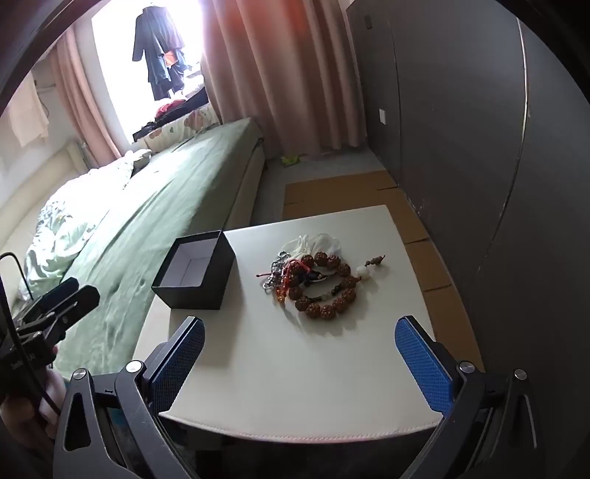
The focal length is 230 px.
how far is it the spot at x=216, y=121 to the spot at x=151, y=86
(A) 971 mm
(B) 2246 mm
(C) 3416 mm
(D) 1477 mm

(A) 971 mm

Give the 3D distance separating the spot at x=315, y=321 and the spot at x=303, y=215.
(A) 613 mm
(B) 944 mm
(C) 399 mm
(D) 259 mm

(B) 944 mm

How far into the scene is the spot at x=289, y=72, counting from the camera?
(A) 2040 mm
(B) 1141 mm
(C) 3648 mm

(B) 1141 mm

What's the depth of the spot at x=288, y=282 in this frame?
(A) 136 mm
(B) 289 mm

(B) 289 mm

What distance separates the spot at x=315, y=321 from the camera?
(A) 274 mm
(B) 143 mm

(A) 274 mm

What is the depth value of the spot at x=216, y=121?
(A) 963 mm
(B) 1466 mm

(B) 1466 mm

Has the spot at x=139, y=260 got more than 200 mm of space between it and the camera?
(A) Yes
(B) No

(A) Yes

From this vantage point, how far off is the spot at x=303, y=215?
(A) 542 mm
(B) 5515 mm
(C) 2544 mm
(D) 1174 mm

(D) 1174 mm

